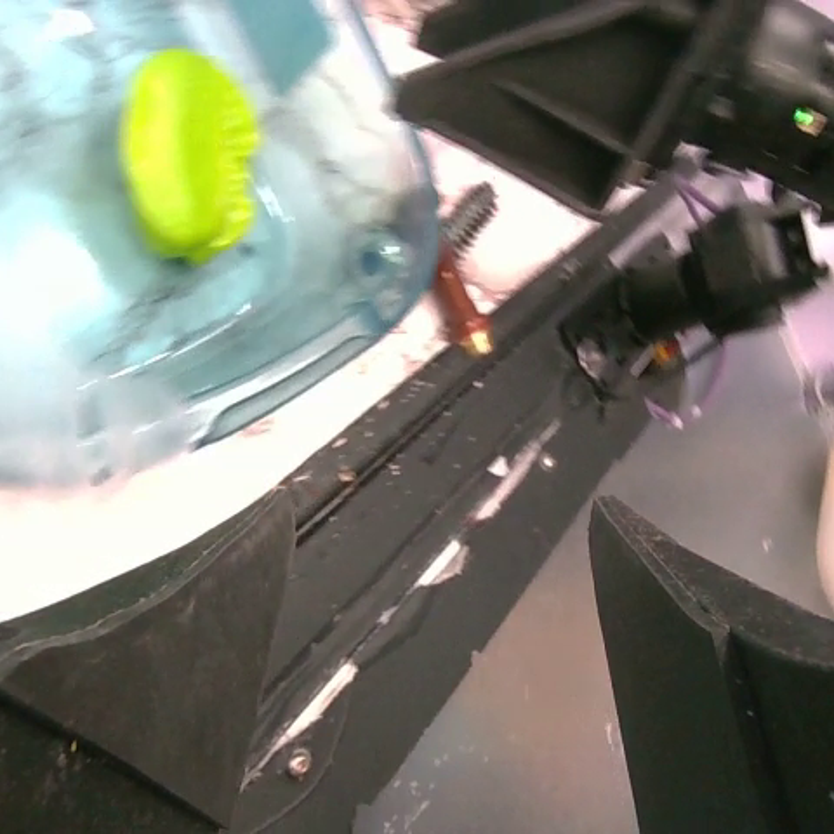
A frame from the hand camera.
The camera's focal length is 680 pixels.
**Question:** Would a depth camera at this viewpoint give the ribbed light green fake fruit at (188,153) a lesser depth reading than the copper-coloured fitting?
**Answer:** Yes

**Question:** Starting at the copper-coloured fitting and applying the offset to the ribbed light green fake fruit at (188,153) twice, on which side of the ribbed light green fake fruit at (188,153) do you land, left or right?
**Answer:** Left

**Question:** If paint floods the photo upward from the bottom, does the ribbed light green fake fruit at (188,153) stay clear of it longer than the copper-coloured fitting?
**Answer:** Yes

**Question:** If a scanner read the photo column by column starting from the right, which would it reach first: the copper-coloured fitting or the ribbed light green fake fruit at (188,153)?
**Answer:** The copper-coloured fitting

